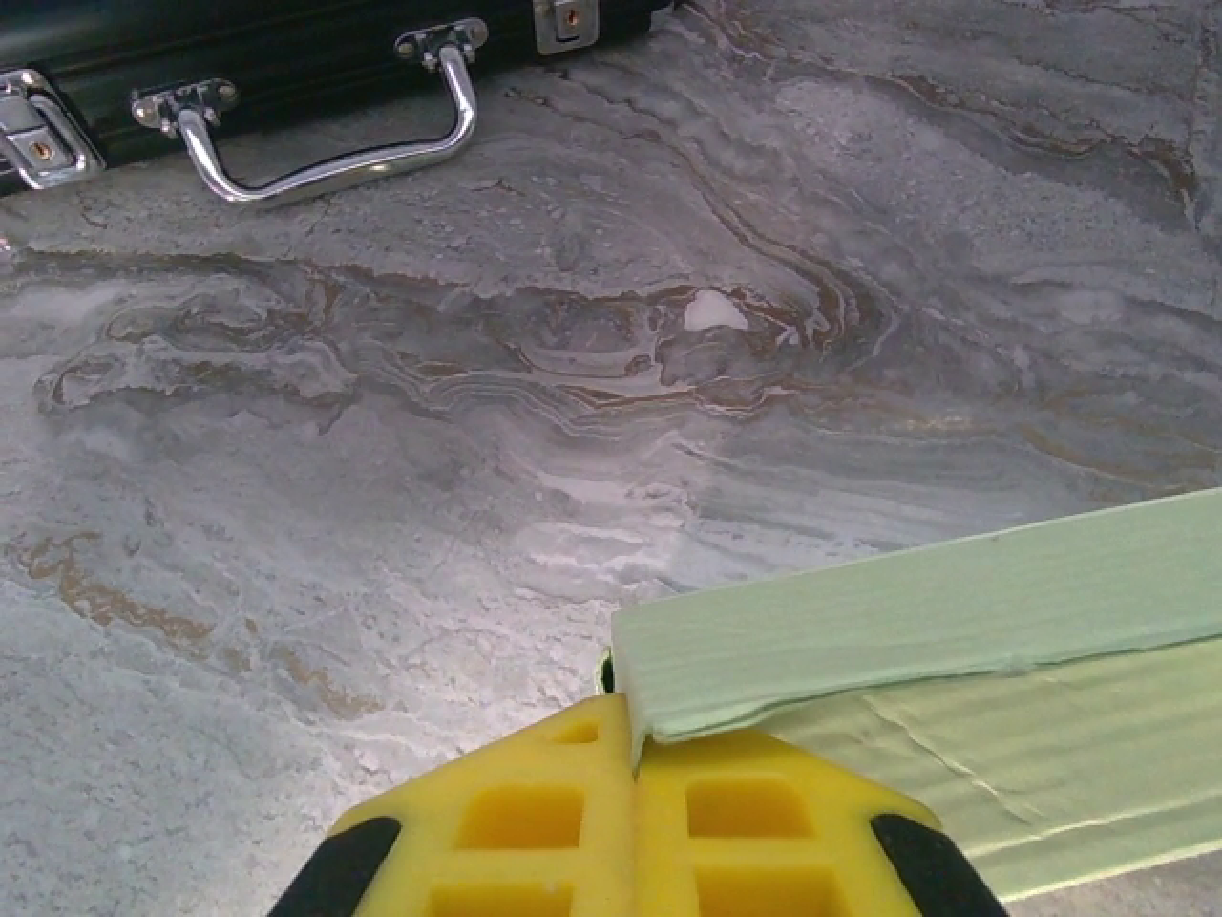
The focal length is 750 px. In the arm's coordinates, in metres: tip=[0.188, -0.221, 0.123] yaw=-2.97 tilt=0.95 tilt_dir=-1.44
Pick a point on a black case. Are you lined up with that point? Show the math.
Black case: at (111, 85)
Spot straight below the gripper: (609, 807)
Error right in the picture: about -0.171 m
Error up in the picture: about 0.219 m
Picture right, in the arm's axes = (cos(yaw), sin(yaw)) = (cos(-2.97), sin(-2.97)) = (-0.985, -0.171)
Picture up, in the arm's axes = (-sin(yaw), cos(yaw)) = (0.171, -0.985)
Move = error right * picture right + error up * picture up = -0.171 * (-0.985, -0.171) + 0.219 * (0.171, -0.985) = (0.206, -0.186) m
Target = tip + move = (0.188, -0.221) + (0.206, -0.186) = (0.394, -0.407) m
Distance to move = sqrt(0.206^2 + (-0.186)^2) = 0.278 m
Lined up (within 0.02 m)? 0.278 >= 0.02, so no
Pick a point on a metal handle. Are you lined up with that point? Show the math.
Metal handle: at (180, 113)
Spot straight below the gripper: (609, 807)
Error right in the picture: about -0.152 m
Error up in the picture: about 0.217 m
Picture right, in the arm's axes = (cos(yaw), sin(yaw)) = (cos(-2.97), sin(-2.97)) = (-0.985, -0.171)
Picture up, in the arm's axes = (-sin(yaw), cos(yaw)) = (0.171, -0.985)
Move = error right * picture right + error up * picture up = -0.152 * (-0.985, -0.171) + 0.217 * (0.171, -0.985) = (0.187, -0.188) m
Target = tip + move = (0.188, -0.221) + (0.187, -0.188) = (0.375, -0.409) m
Distance to move = sqrt(0.187^2 + (-0.188)^2) = 0.265 m
Lined up (within 0.02 m)? 0.265 >= 0.02, so no
